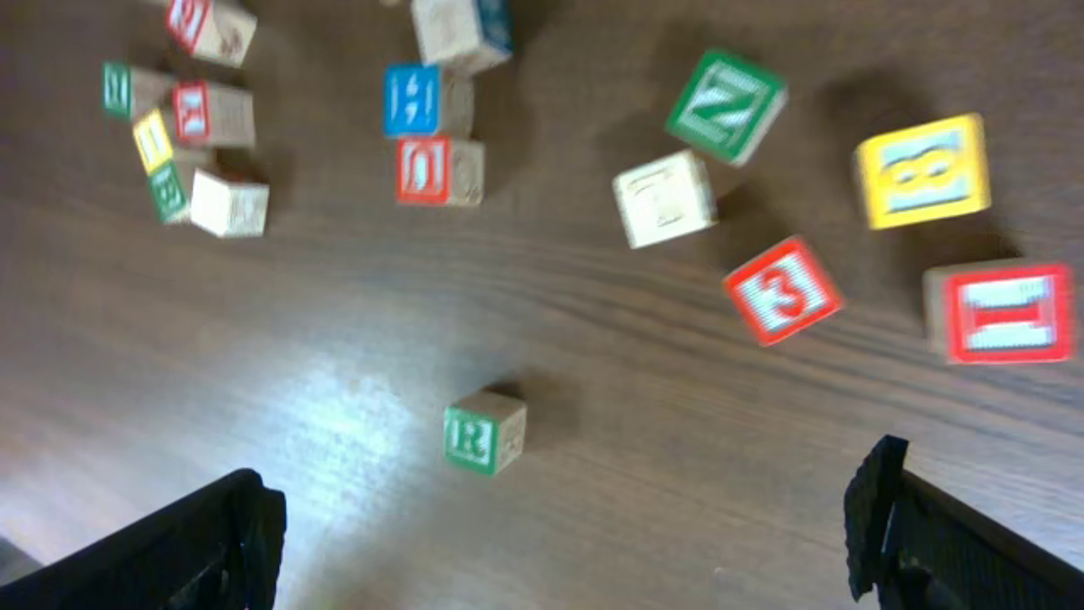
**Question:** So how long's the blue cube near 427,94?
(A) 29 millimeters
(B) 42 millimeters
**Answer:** (B)

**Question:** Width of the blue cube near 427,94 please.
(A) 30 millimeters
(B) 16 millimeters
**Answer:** (A)

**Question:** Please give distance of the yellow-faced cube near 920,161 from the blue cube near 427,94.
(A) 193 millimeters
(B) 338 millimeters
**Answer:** (A)

